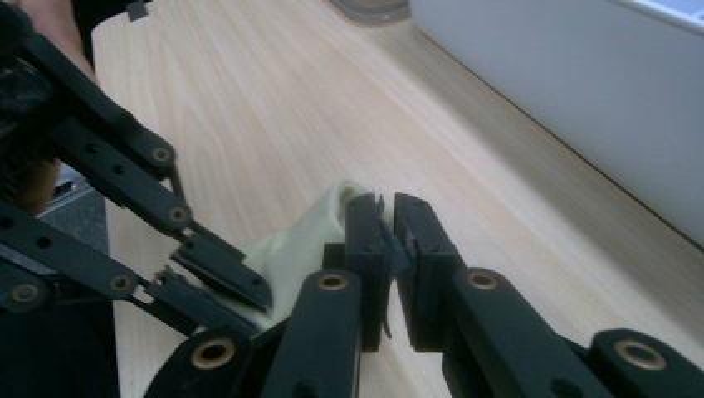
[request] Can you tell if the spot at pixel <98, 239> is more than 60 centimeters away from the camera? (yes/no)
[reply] yes
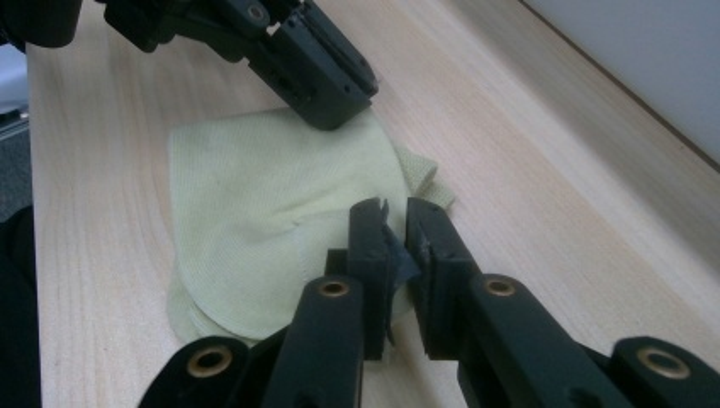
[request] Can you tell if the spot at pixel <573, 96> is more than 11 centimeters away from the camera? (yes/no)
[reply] yes
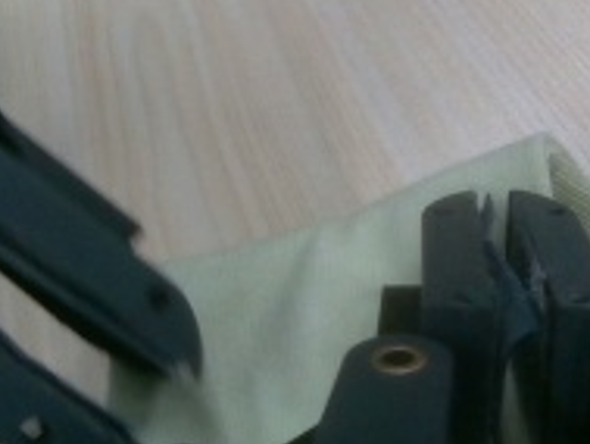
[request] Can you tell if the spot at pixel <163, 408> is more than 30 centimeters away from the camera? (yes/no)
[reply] no
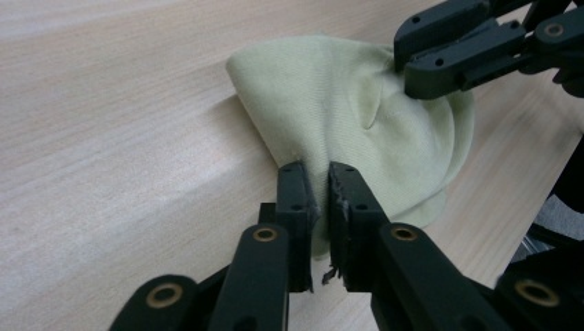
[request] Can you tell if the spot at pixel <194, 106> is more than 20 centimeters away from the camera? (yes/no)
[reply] no
